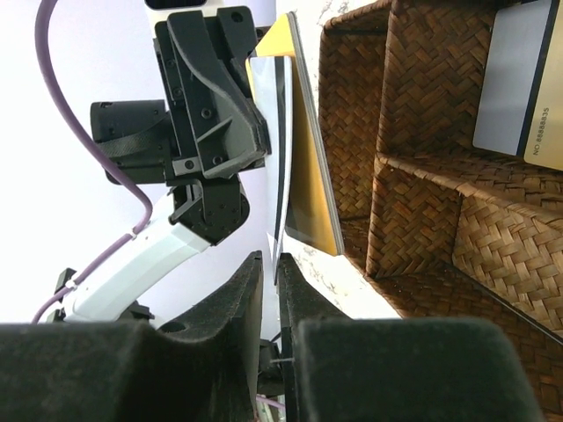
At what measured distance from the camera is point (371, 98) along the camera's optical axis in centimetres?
32.9

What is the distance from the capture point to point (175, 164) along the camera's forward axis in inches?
8.83

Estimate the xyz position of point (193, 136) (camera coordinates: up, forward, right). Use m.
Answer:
(0.049, 0.218, -0.057)

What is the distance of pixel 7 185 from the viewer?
678mm

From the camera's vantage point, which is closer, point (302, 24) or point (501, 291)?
point (501, 291)

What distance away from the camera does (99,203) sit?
0.73m

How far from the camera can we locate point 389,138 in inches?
8.96

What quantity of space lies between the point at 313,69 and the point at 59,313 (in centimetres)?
46.3

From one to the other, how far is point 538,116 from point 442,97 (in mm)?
60

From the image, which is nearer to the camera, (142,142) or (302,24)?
(142,142)

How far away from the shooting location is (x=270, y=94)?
13.9 cm

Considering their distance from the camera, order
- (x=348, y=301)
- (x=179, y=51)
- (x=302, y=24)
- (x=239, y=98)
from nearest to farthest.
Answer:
(x=239, y=98)
(x=179, y=51)
(x=348, y=301)
(x=302, y=24)

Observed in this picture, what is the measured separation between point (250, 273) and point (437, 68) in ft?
0.62

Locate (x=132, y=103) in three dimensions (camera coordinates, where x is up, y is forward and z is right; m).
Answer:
(0.095, 0.295, -0.131)

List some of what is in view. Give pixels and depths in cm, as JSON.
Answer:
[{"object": "bluish-grey card", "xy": [515, 88], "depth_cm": 20.8}]

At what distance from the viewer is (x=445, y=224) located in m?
0.27

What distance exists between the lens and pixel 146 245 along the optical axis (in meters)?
0.35

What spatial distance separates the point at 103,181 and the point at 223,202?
1.698ft
